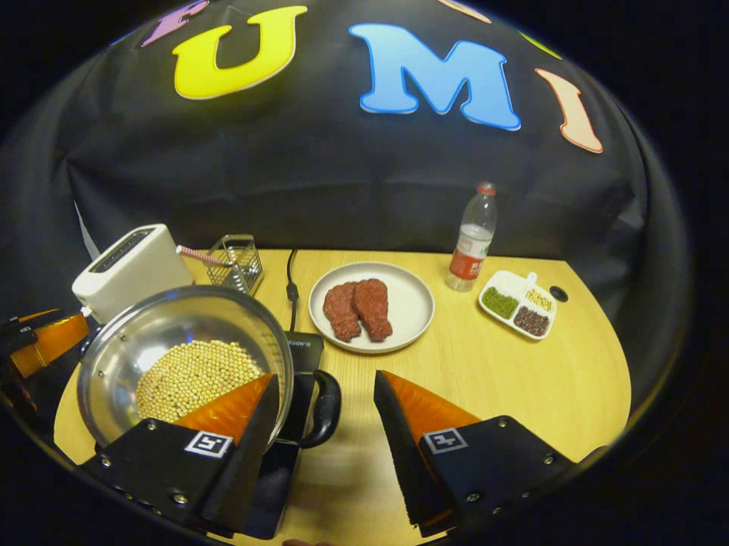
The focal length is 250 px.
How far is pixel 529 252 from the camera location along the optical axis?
21.50 inches

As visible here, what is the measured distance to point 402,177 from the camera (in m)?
0.457

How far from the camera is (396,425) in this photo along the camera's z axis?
9.2 cm

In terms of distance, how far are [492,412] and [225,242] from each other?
0.601m

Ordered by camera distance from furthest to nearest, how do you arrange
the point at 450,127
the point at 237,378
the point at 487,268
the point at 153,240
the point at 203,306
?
the point at 487,268, the point at 450,127, the point at 153,240, the point at 203,306, the point at 237,378

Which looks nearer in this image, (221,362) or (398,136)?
(221,362)

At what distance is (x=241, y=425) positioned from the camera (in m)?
0.076

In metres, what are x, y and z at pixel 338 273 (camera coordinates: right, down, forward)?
(-0.048, 0.001, 0.447)

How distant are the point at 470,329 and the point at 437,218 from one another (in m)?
0.277

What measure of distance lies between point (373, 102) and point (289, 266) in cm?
41.3

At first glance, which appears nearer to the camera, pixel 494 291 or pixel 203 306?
pixel 203 306

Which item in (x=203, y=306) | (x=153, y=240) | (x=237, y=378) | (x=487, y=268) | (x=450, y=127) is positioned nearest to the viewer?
(x=237, y=378)

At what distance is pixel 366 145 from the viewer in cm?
41.3

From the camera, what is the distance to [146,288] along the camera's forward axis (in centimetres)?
26.4

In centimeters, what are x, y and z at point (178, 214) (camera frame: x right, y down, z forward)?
(-41.8, -16.0, 42.3)

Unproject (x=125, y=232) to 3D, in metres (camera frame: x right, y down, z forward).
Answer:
(-0.582, -0.125, 0.377)

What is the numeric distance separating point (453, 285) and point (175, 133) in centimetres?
67.4

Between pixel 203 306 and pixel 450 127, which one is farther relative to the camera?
pixel 450 127

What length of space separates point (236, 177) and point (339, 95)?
0.915ft

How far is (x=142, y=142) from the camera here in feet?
0.949

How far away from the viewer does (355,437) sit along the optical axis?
0.233 m

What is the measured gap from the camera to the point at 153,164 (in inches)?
13.08

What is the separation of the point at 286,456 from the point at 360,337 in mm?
229
